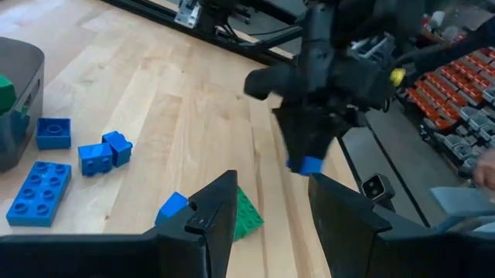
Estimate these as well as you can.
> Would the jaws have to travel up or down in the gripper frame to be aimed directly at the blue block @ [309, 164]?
Down
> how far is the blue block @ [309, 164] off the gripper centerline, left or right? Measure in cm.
Right by 6.4 centimetres
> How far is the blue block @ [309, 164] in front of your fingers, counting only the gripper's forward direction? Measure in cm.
18.8 centimetres
